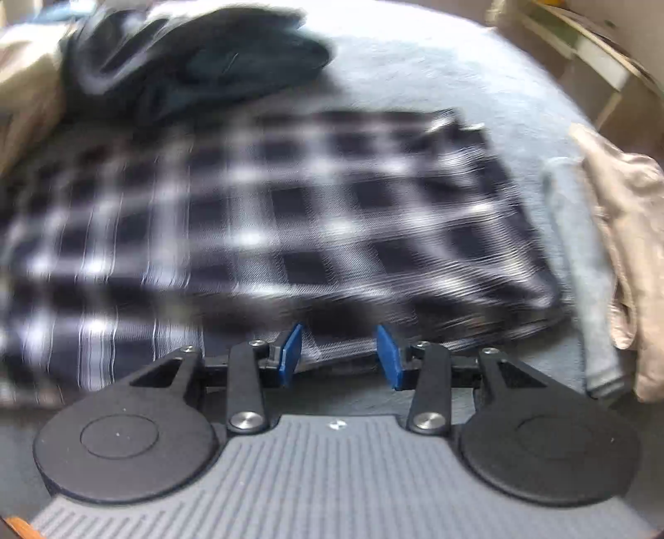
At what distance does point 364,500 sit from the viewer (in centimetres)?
4.0

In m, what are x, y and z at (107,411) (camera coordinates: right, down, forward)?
(-0.054, 0.032, 0.051)

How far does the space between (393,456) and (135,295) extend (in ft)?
0.532

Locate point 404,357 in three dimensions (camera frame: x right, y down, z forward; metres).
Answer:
(0.021, 0.027, 0.096)

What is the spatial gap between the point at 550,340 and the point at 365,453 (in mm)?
180

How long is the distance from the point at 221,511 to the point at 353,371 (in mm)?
114

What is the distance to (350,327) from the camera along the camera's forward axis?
154 millimetres

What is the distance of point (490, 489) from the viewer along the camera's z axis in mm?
39

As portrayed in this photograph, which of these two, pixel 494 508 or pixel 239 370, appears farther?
pixel 239 370

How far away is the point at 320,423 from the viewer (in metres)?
0.060

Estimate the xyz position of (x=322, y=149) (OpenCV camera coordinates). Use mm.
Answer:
(-13, -93, 217)

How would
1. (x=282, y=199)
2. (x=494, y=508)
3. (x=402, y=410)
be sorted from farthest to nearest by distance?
(x=282, y=199)
(x=402, y=410)
(x=494, y=508)

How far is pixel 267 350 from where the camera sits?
100 millimetres

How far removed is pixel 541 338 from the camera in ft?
0.555

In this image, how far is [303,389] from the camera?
0.141 m

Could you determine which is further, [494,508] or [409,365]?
[409,365]

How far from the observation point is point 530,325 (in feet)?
0.548

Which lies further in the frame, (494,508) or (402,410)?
(402,410)

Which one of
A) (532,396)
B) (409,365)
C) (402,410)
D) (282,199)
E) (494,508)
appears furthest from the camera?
(282,199)

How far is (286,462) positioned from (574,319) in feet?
0.735

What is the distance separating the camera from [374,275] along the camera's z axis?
16.9cm

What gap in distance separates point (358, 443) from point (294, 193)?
6.60 inches
